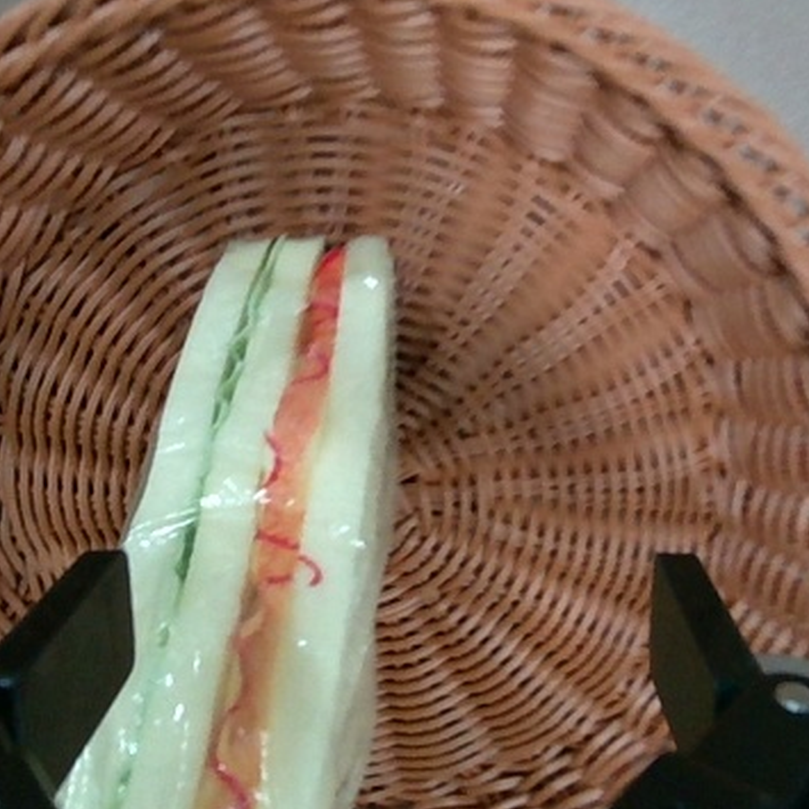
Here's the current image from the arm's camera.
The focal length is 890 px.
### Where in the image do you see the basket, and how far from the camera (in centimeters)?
x=641, y=181, 22.8 cm

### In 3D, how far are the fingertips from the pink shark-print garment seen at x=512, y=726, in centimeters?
not found

